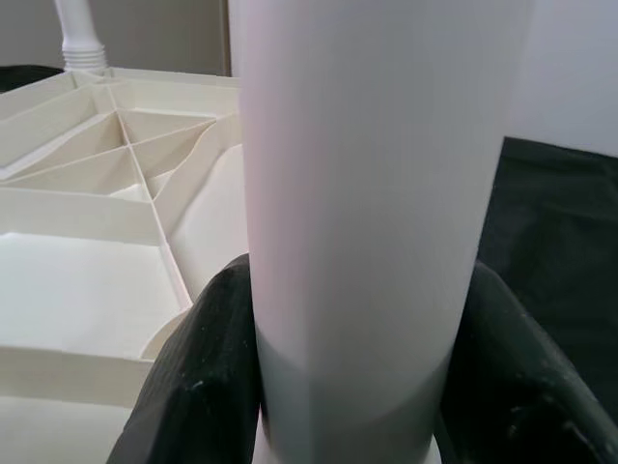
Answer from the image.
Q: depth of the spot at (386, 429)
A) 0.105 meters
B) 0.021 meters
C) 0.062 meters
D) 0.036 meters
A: C
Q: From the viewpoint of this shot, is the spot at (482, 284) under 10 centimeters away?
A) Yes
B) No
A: A
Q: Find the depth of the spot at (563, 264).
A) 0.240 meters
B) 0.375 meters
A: A
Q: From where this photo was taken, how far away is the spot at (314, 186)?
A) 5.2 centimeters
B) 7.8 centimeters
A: A
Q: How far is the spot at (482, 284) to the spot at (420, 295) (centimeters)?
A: 1.8 centimeters
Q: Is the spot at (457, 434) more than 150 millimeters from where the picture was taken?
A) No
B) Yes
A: A
